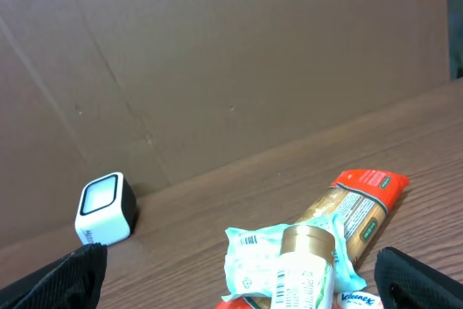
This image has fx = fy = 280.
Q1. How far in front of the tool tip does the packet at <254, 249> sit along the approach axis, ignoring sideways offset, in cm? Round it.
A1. 15

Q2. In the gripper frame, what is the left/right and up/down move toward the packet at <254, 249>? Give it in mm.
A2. right 13 / down 135

